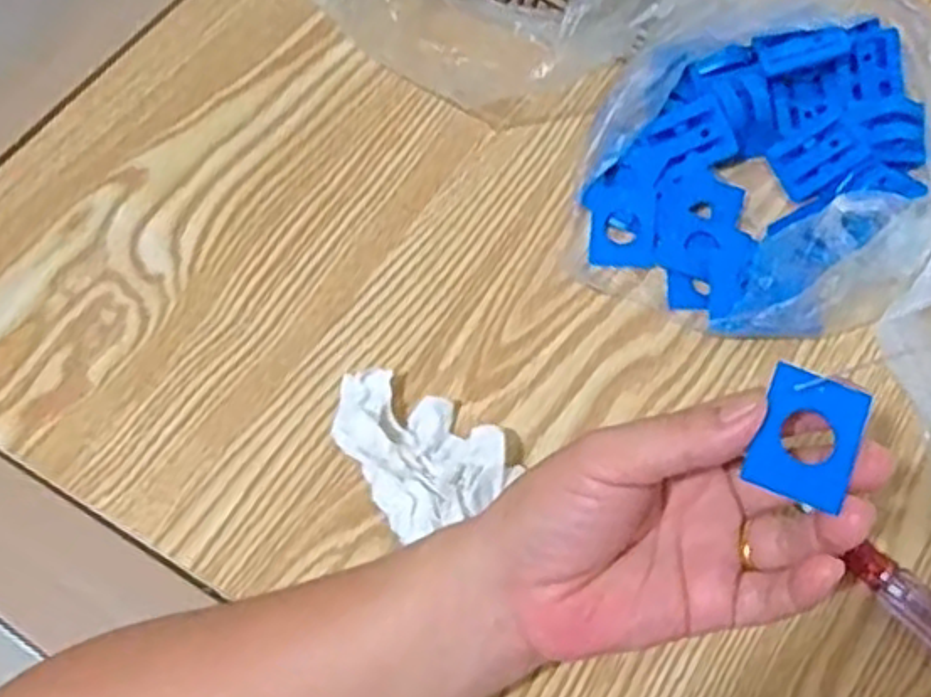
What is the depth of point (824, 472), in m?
0.291
